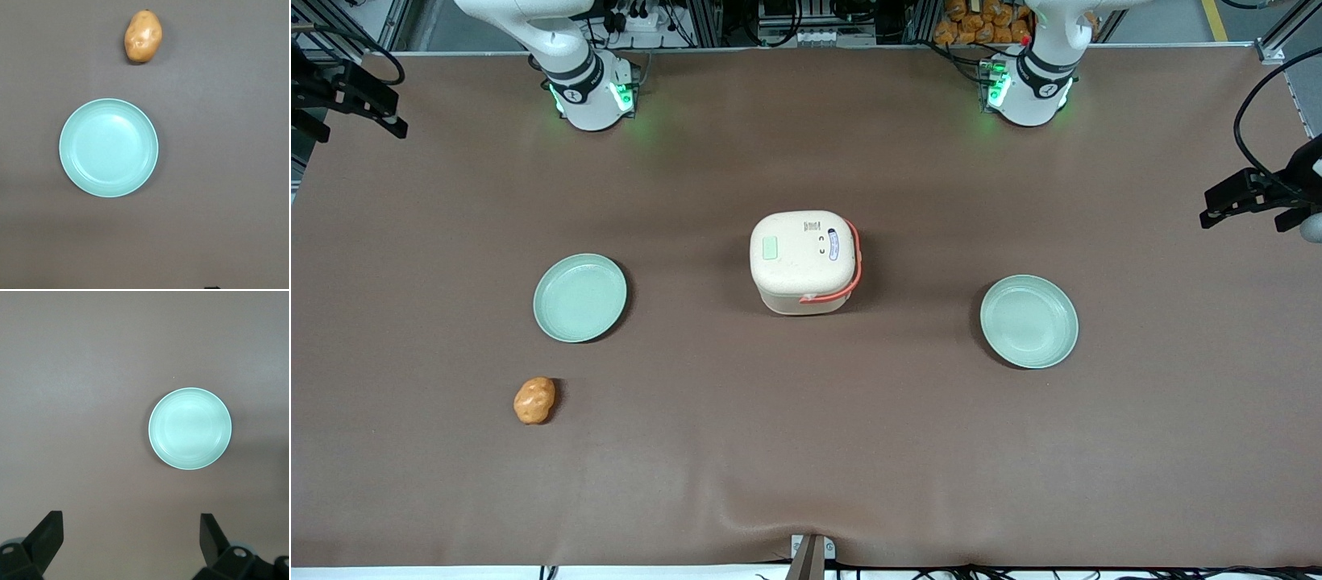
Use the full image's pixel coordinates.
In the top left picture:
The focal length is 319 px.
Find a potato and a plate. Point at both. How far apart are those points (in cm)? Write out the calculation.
Potato: pixel (143, 36), depth ≈ 55.6 cm
Plate: pixel (109, 149), depth ≈ 63.9 cm
Gap in the image plane ≈ 20.1 cm
Depth gap = 63.9 - 55.6 = 8.3 cm
Distance = √(gap in the image plane² + depth gap²) = √(20.1² + 8.3²) = 21.7 cm
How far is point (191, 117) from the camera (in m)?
0.634
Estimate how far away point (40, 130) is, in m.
0.641
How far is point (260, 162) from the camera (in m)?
0.650
